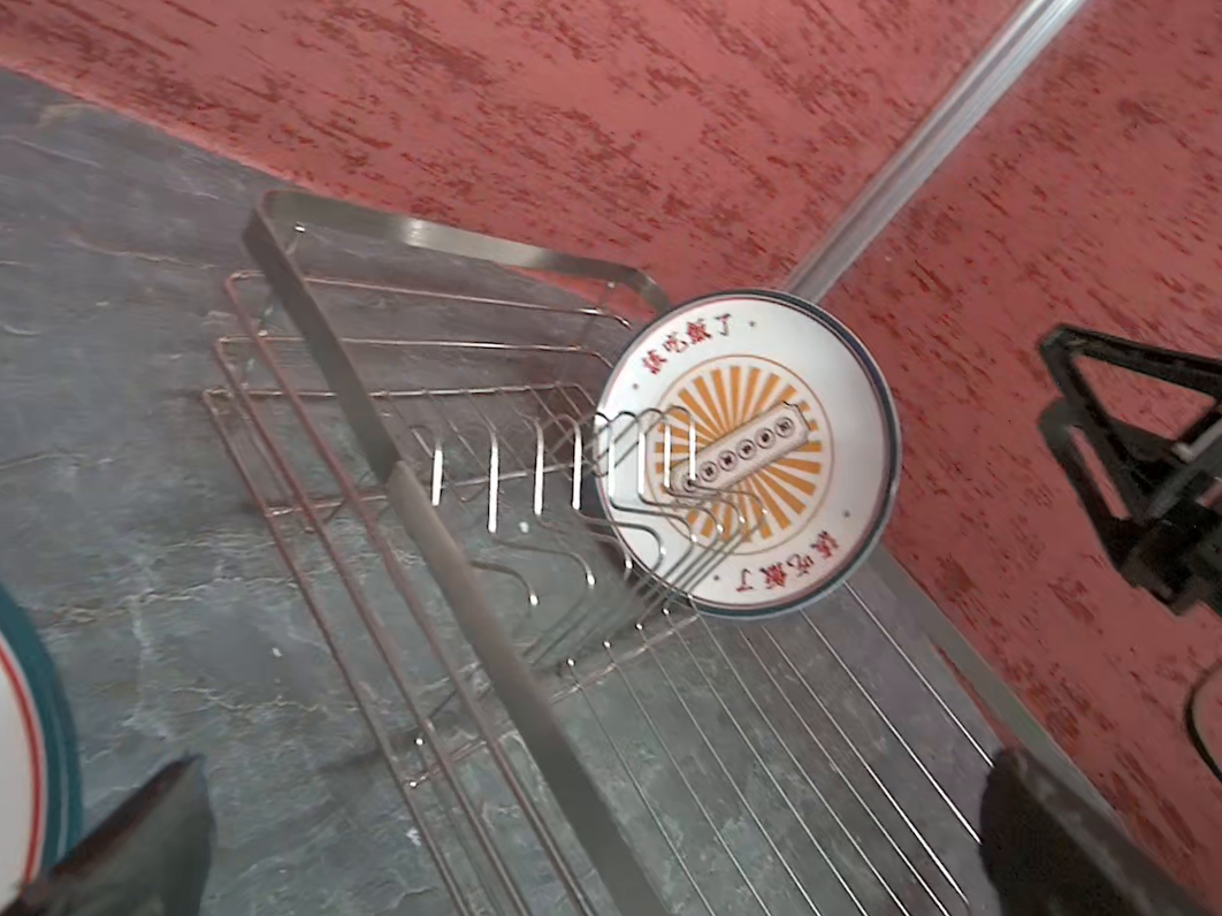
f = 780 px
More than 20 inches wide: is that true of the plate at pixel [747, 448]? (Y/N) N.
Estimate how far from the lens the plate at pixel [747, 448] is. Approx. 18.0 inches.
